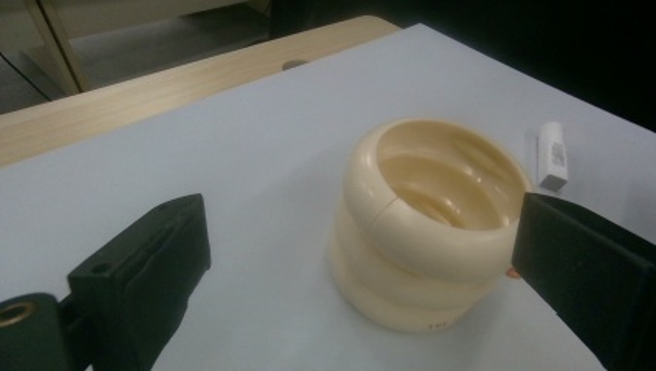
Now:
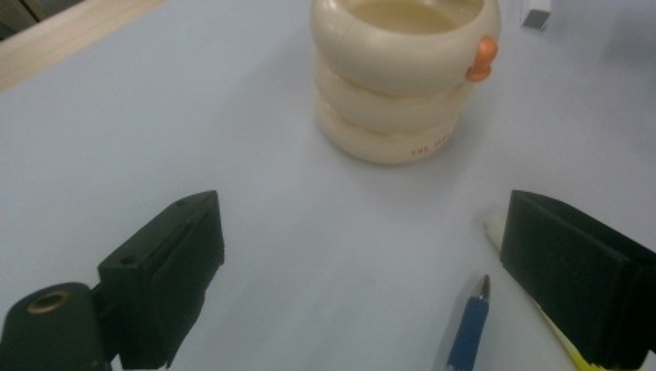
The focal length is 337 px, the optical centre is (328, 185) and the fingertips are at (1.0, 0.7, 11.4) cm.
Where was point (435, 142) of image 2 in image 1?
[453, 319]
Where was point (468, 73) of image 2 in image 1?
[508, 271]
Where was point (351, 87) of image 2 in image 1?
[377, 256]
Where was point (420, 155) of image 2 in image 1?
[435, 328]
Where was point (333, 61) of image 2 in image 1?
[363, 228]
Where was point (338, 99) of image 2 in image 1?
[357, 258]
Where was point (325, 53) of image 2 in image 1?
[356, 216]
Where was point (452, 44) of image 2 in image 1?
[490, 239]
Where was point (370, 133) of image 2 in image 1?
[385, 298]
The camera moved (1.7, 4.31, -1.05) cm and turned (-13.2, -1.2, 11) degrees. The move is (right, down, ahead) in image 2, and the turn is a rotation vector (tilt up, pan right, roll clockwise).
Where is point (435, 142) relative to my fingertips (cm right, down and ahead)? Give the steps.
Same point in image 1: (453, 319)
Lens distortion: small
With the camera's turn undone = (453, 319) rotated by (13.2, 1.2, -11) degrees = (469, 211)
Shift in y = 211 − 142 = 69 px
Pixels from centre = 211 − 185 = 26 px
Depth = (focal length × move down − pixels from centre × move ahead) ÷ shift = (337 × 4.31 − 26 × (-1.05)) ÷ 69 = (1452.47 − (-27.3)) ÷ 69 = 1479.77 ÷ 69 = 21.4 cm
Right of the camera = (x − centre x) × depth ÷ focal length = (435 − 328) × 21.4 ÷ 337 = 6.8 cm
Down from the camera = (y − centre y) × depth ÷ focal length = (142 − 185) × 21.4 ÷ 337 = -2.7 cm
Offset = (right, down, depth) − fingertips = (6.8, -2.7, 21.4) − (1.0, 0.7, 11.4) = (5.8, -3.4, 10.0) cm
Between the fingers? no
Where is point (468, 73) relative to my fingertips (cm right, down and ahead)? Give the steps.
Same point in image 1: (508, 271)
Lens distortion: small
With the camera's turn undone = (508, 271) rotated by (13.2, 1.2, -11) degrees = (519, 157)
Shift in y = 157 − 73 = 84 px
Pixels from centre = 157 − 185 = -28 px
Depth = (focal length × move down − pixels from centre × move ahead) ÷ shift = (337 × 4.31 − (-28) × (-1.05)) ÷ 84 = (1452.47 − 29.4) ÷ 84 = 1423.07 ÷ 84 = 16.9 cm
Right of the camera = (x − centre x) × depth ÷ focal length = (468 − 328) × 16.9 ÷ 337 = 7.0 cm
Down from the camera = (y − centre y) × depth ÷ focal length = (73 − 185) × 16.9 ÷ 337 = -5.6 cm
Offset = (right, down, depth) − fingertips = (7.0, -5.6, 16.9) − (1.0, 0.7, 11.4) = (6.0, -6.3, 5.5) cm
Between the fingers? no
